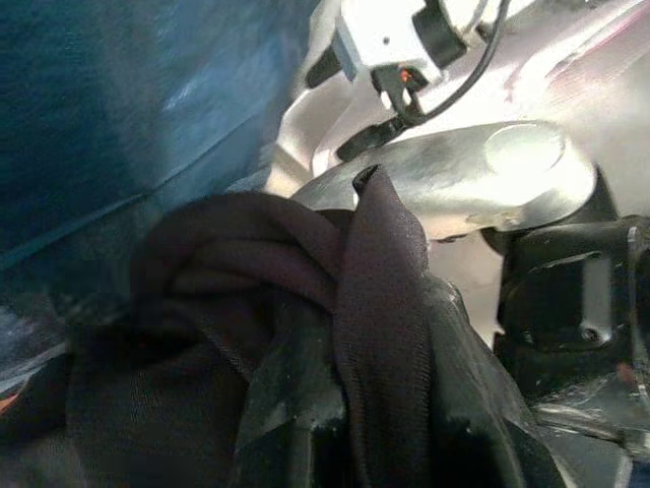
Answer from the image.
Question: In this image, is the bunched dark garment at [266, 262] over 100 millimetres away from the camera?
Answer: no

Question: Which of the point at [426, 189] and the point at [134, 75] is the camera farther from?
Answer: the point at [426, 189]

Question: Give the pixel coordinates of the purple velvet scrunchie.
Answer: no purple velvet scrunchie in view

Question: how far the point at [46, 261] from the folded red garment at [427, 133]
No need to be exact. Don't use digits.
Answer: not in the image

